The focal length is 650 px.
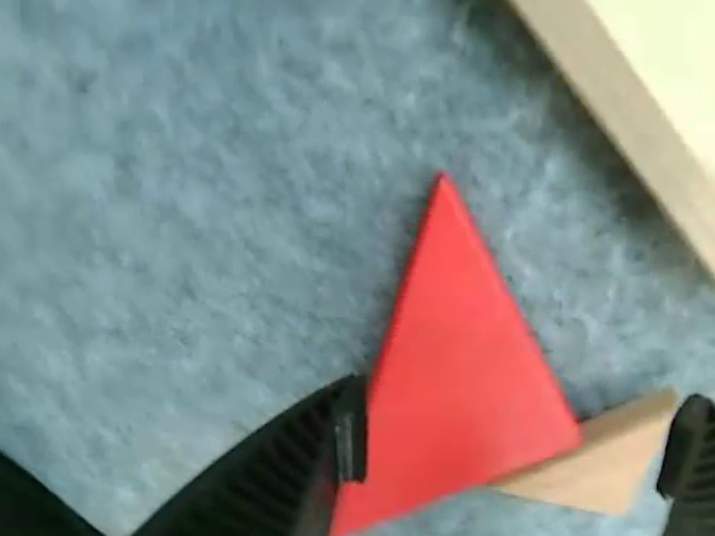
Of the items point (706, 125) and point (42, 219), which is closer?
point (706, 125)

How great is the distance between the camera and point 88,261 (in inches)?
5.71

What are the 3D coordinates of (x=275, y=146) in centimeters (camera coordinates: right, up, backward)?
(-1.6, 2.4, -13.0)

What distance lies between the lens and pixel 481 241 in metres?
0.129

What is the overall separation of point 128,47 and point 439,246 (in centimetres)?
6.8

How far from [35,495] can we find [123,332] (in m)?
0.054

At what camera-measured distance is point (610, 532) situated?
160 mm

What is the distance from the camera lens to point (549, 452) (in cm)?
14.3

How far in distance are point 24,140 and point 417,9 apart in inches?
3.17

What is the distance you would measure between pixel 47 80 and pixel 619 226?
0.115m

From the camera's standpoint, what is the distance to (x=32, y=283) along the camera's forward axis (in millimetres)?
148

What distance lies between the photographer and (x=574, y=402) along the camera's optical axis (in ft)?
0.487

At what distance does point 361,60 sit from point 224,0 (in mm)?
26

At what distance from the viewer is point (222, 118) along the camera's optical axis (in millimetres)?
129

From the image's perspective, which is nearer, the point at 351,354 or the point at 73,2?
the point at 73,2

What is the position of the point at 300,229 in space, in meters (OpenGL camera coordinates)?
(-0.012, 0.008, -0.137)

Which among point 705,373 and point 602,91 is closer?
point 602,91

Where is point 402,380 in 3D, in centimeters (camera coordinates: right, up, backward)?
(1.0, -2.4, -14.0)

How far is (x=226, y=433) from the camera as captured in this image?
0.525ft

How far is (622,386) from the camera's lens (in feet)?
0.477

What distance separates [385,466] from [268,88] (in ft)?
0.281
